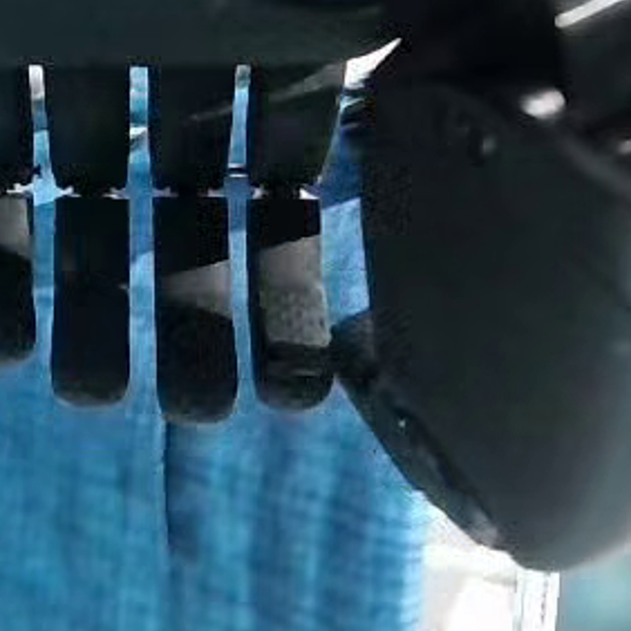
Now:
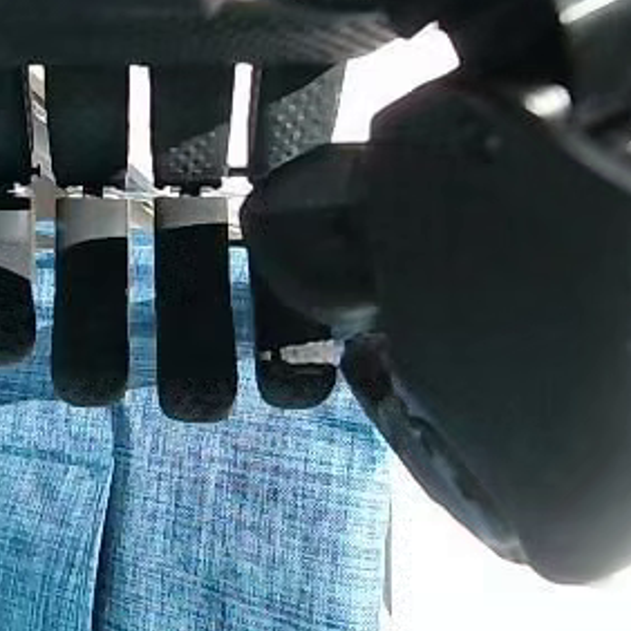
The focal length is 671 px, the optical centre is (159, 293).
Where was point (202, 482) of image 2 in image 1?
hidden
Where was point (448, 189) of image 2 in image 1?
on the gripper
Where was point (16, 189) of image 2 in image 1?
on the gripper
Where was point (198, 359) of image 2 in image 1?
moved
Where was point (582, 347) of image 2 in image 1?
on the gripper
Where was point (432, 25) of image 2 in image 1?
on the gripper
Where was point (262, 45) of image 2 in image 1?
on the gripper
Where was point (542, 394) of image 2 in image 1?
on the gripper
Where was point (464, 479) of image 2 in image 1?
on the gripper
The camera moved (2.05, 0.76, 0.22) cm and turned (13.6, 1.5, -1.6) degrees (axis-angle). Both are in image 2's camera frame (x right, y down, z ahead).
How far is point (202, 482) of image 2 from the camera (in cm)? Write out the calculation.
In image 1: hidden, so can't triangulate
Depth by eye ≈ 27.3 cm
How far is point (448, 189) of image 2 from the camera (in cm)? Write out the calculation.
In image 1: it moves with the camera, so can't triangulate
Depth by eye ≈ 6.0 cm
